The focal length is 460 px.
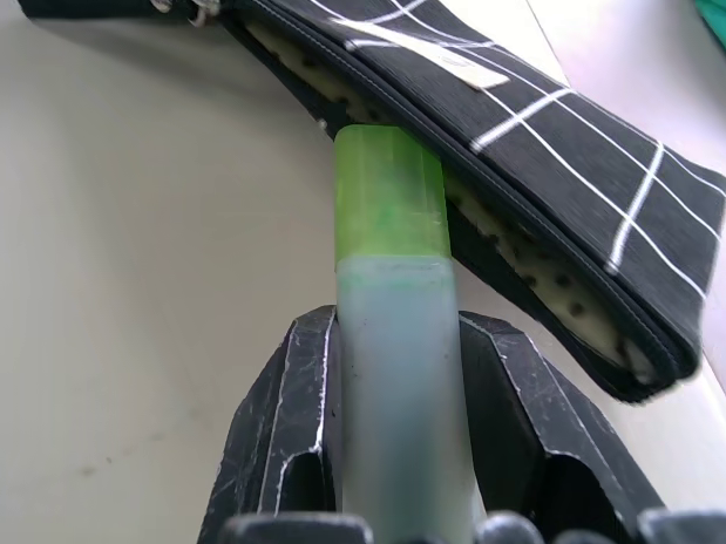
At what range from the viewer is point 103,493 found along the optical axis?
98mm

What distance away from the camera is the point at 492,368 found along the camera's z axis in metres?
0.074

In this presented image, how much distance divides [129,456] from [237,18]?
0.109m

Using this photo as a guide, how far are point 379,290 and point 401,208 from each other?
19 millimetres

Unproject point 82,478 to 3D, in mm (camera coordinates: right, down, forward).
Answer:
(-60, 44, 98)

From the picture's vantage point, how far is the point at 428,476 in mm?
78

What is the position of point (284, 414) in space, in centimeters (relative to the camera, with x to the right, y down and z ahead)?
(-1.0, 1.9, 6.2)

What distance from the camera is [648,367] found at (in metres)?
0.088

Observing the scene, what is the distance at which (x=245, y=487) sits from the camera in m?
0.055

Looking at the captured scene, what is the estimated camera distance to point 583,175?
0.102 m

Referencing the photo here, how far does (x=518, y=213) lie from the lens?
0.088 metres

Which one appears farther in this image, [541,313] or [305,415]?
[541,313]

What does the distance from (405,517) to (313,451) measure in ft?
0.101

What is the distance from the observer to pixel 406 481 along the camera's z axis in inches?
3.08

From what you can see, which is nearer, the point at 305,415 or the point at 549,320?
the point at 305,415

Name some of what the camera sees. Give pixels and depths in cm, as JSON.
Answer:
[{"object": "highlighter", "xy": [394, 297], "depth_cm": 8.8}, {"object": "zipper", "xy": [548, 235], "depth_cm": 8.5}]

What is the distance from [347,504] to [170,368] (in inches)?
2.19
